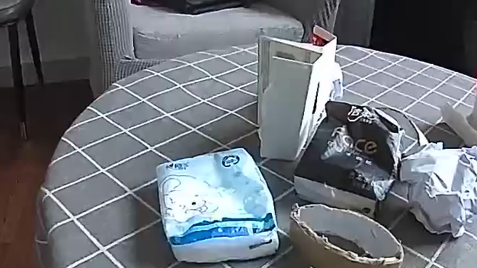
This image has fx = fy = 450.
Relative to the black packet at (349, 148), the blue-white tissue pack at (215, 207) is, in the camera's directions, 82 mm left, 33 mm down and 32 mm back.
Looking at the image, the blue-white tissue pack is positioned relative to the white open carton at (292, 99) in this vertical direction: down.
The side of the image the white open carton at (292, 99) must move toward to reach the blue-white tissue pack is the left.
